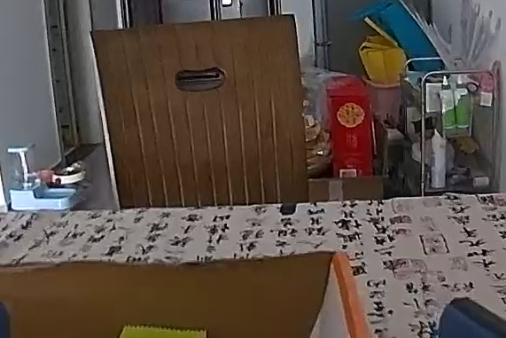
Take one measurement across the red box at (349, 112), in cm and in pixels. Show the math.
Real size ~ 30.4 cm
Endpoints: (347, 77), (355, 175)
Apparent size = sqrt((355 - 347)**2 + (175 - 77)**2) = 98 px
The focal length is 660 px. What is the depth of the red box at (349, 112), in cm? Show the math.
Distance from the camera = focal length * real size / apparent size = 660 * 30.4 / 98 = 204.7 cm
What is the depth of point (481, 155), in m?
2.025
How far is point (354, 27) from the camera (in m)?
3.002
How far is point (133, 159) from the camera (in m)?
1.214
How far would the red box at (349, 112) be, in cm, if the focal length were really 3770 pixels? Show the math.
Distance from the camera = focal length * real size / apparent size = 3770 * 30.4 / 98 = 1169.5 cm
